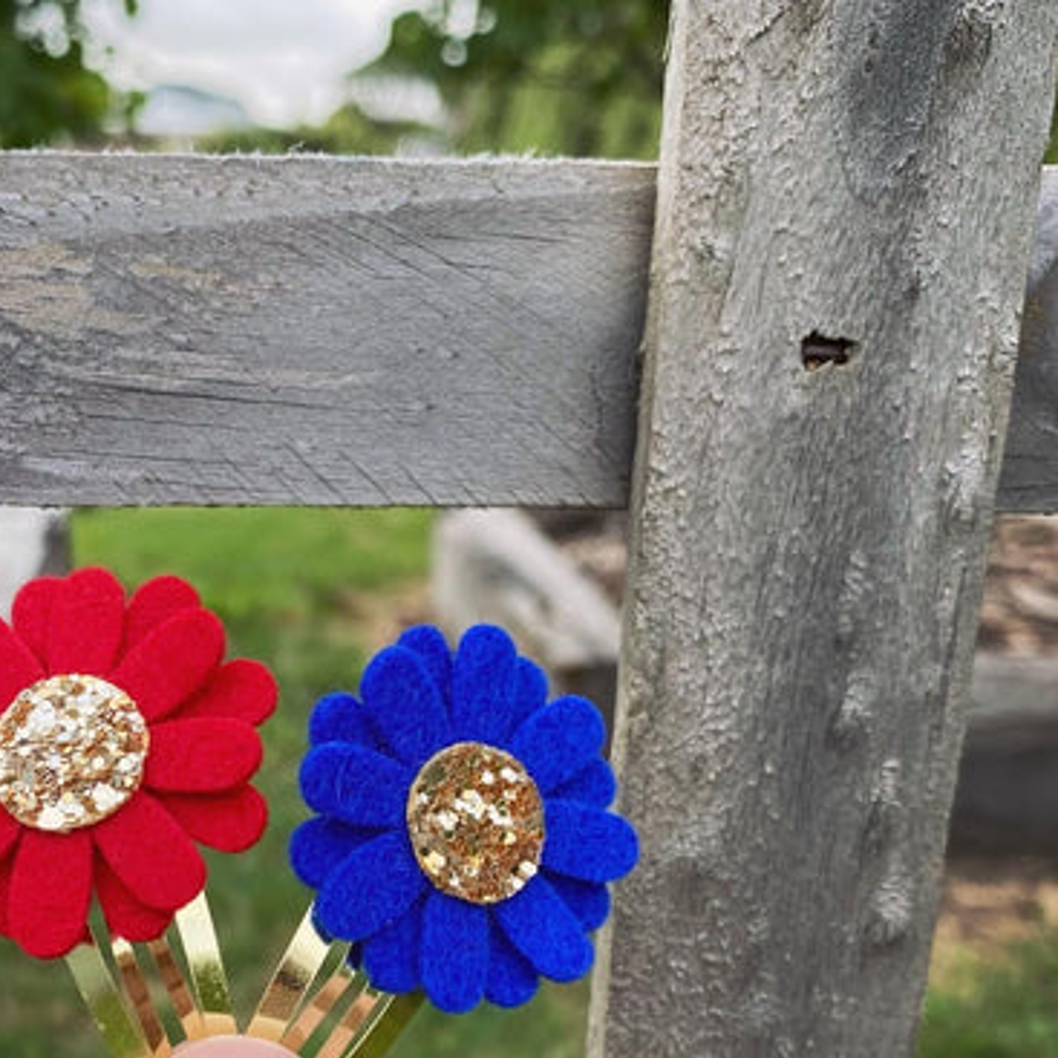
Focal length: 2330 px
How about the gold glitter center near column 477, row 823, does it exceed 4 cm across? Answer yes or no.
No.
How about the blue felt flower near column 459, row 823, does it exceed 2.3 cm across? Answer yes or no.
Yes.
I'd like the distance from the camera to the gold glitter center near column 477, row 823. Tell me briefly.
I'd say 23.2 cm.
